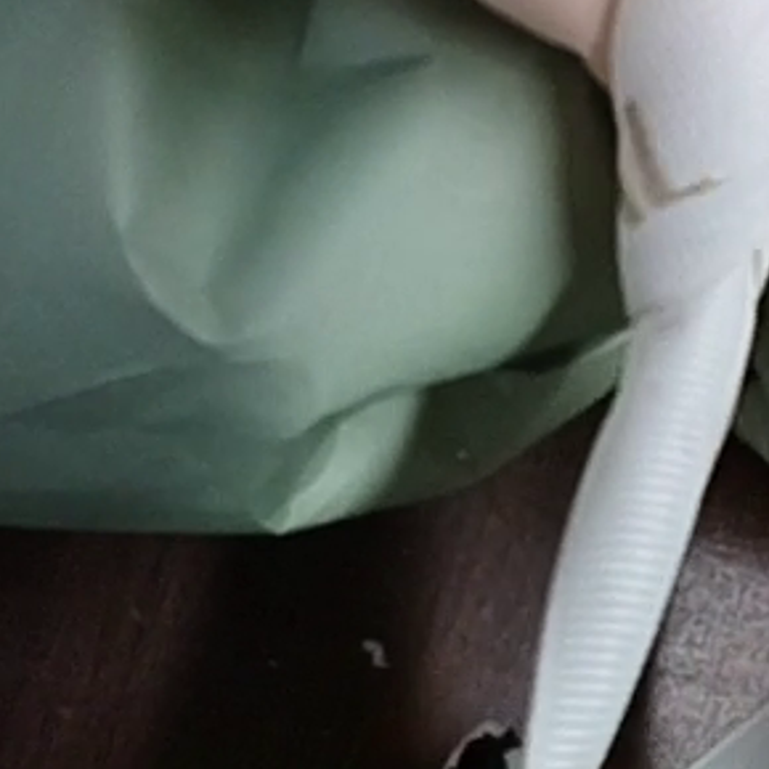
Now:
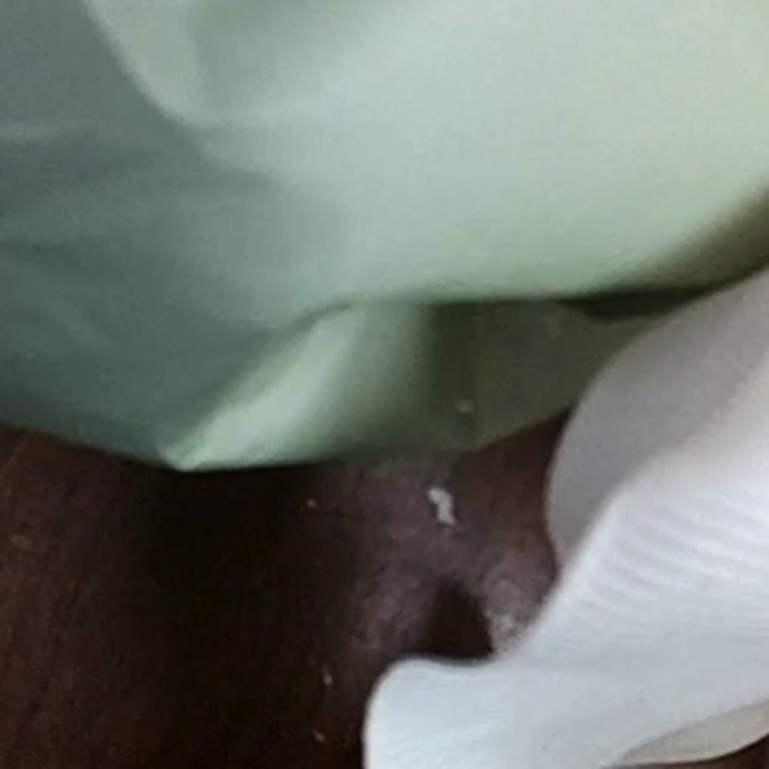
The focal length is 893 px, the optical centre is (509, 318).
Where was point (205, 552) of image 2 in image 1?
[197, 709]
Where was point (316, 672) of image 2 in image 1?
out of view
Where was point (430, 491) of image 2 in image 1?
[364, 645]
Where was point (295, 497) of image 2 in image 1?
[258, 661]
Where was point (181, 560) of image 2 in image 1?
[180, 716]
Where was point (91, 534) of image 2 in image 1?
[113, 703]
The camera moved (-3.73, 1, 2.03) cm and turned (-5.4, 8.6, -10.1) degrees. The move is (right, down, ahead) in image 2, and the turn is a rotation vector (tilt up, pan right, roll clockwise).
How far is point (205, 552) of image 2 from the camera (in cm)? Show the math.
Match in image 1: (197, 709)
Lens distortion: too large to triangulate
Depth ≈ 9.0 cm
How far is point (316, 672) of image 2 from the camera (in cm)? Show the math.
Match in image 1: out of view, so can't triangulate
Depth ≈ 9.2 cm
